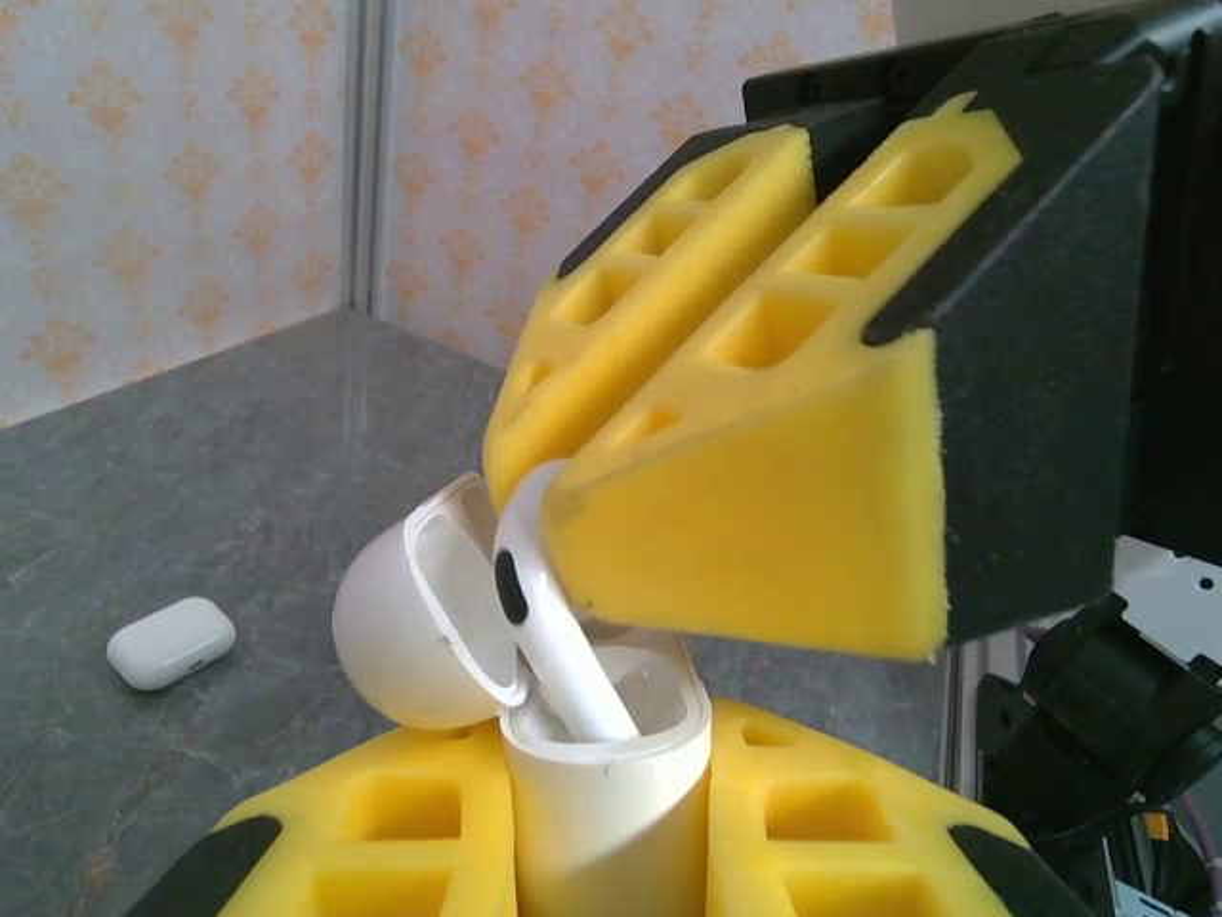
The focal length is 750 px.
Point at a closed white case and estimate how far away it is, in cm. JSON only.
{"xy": [168, 640], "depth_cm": 41.1}
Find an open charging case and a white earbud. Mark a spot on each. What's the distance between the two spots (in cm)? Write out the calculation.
Open charging case: pixel (631, 761), depth: about 6.5 cm
White earbud: pixel (550, 640), depth: about 7.2 cm
Difference across the image: about 1.2 cm
Depth difference = 7.2 - 6.5 = 0.7 cm
Distance = sqrt(difference across the image^2 + depth difference^2) = sqrt(1.2^2 + 0.7^2) = 1.4 cm
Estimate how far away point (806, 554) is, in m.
0.07
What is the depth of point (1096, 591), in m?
0.09
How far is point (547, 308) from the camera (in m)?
0.10
